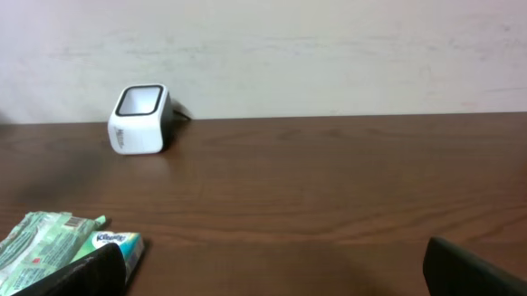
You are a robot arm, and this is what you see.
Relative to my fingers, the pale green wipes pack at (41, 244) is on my left.
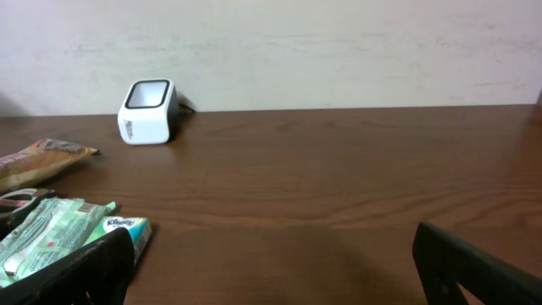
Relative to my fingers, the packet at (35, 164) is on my left.
